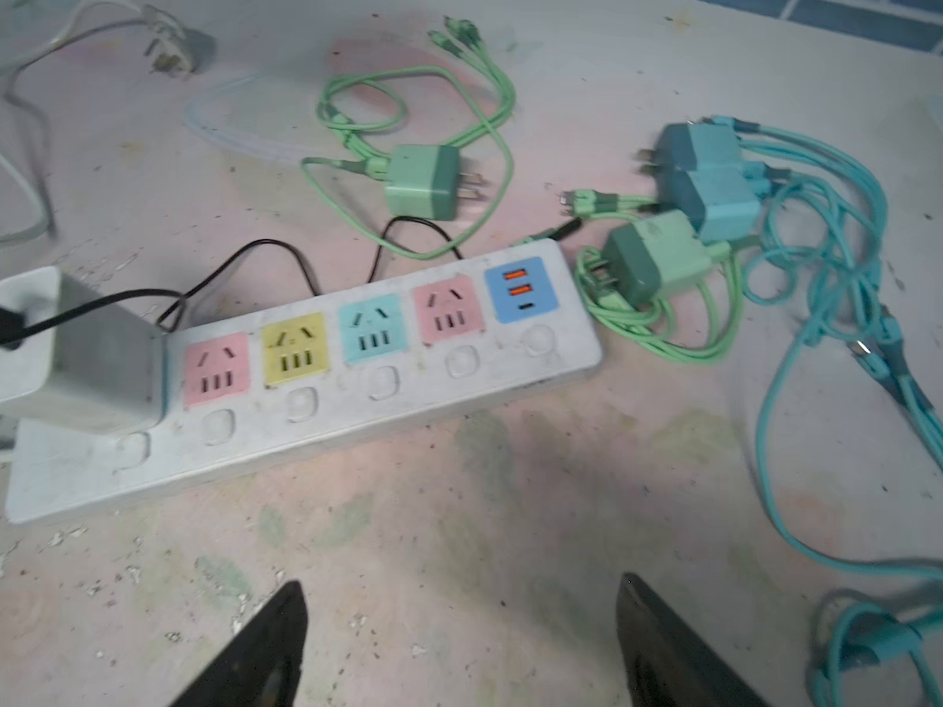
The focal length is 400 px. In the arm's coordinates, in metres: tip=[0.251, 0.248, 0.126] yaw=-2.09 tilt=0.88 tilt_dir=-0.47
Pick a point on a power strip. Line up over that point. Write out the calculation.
Power strip: pixel (346, 426)
Going straight down, the gripper lands at: (466, 575)
Offset right in the picture ≈ -0.057 m
Offset up in the picture ≈ 0.064 m
Picture right, in the arm's axes = (cos(yaw), sin(yaw)) = (cos(-2.09), sin(-2.09)) = (-0.496, -0.868)
Picture up, in the arm's axes = (-sin(yaw), cos(yaw)) = (0.868, -0.496)
Move = offset right × picture right + offset up × picture up = -0.057 × (-0.496, -0.868) + 0.064 × (0.868, -0.496) = (0.084, 0.018) m
Goal = tip + move = (0.251, 0.248) + (0.084, 0.018) = (0.335, 0.266) m
Distance to move = √(0.084² + 0.018²) = 0.086 m
Lined up already (within 0.02 m)? 0.086 ≥ 0.02, so no
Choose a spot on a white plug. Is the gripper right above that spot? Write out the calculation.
White plug: pixel (82, 361)
Going straight down, the gripper lands at: (466, 575)
Offset right in the picture ≈ -0.156 m
Offset up in the picture ≈ 0.079 m
Picture right, in the arm's axes = (cos(yaw), sin(yaw)) = (cos(-2.09), sin(-2.09)) = (-0.496, -0.868)
Picture up, in the arm's axes = (-sin(yaw), cos(yaw)) = (0.868, -0.496)
Move = offset right × picture right + offset up × picture up = -0.156 × (-0.496, -0.868) + 0.079 × (0.868, -0.496) = (0.146, 0.096) m
Goal = tip + move = (0.251, 0.248) + (0.146, 0.096) = (0.397, 0.344) m
Distance to move = √(0.146² + 0.096²) = 0.175 m
Lined up (within 0.02 m)? 0.175 ≥ 0.02, so no
